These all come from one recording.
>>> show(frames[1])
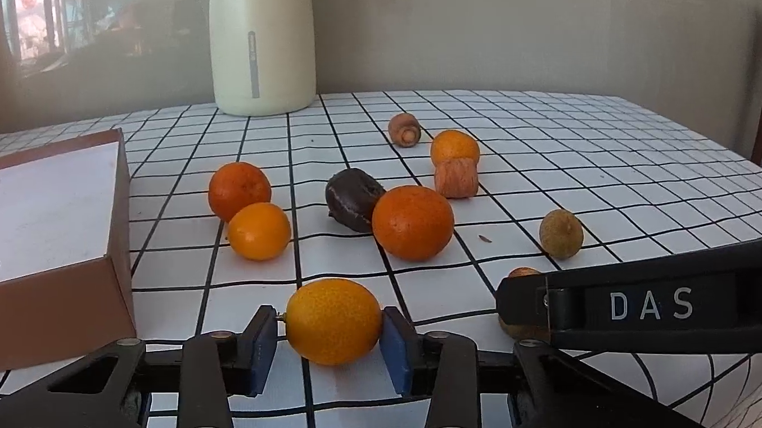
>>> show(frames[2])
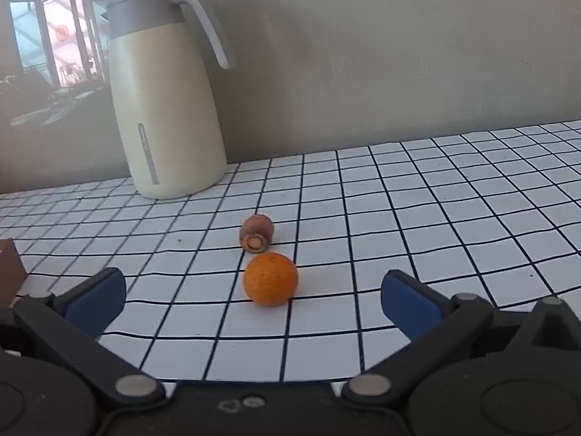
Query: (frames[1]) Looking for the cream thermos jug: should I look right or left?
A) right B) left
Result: B
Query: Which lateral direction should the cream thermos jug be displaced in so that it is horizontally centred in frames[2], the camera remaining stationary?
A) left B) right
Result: B
